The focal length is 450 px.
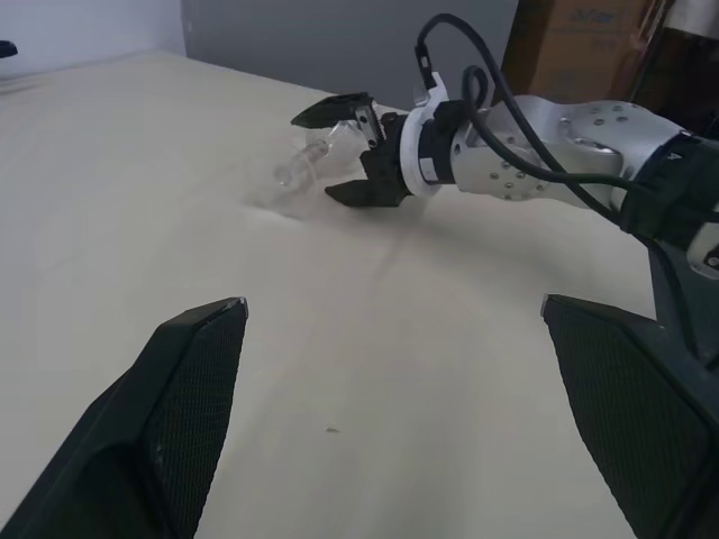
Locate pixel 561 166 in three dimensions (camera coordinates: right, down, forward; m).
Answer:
(0.127, -0.065, 0.277)

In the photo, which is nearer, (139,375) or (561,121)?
(139,375)

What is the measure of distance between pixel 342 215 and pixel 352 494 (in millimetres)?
248

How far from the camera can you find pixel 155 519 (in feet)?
0.200

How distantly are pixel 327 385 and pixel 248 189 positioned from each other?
0.760 ft

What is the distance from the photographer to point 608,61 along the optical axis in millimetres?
972

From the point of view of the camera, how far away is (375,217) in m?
0.397

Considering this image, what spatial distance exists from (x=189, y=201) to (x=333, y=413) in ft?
0.802

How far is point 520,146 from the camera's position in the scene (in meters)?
0.288

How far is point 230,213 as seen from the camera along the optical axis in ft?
1.231

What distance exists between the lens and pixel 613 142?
26.6cm

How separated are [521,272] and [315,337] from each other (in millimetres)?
182

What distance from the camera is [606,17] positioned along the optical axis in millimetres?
918

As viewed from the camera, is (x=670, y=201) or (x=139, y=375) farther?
(x=670, y=201)

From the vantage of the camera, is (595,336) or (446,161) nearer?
(595,336)

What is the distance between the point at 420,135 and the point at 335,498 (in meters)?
0.255

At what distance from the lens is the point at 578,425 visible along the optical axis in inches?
3.44

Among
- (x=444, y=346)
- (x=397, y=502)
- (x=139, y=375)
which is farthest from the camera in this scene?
(x=444, y=346)

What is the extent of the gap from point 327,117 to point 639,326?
31.3cm

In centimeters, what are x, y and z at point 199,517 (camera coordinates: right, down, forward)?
(-2.6, 4.1, 7.2)

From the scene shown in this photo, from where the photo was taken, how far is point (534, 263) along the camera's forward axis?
1.206ft

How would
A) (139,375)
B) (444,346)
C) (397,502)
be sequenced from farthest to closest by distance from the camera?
(444,346) → (397,502) → (139,375)

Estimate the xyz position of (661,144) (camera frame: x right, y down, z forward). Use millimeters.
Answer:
(176, -74, 255)
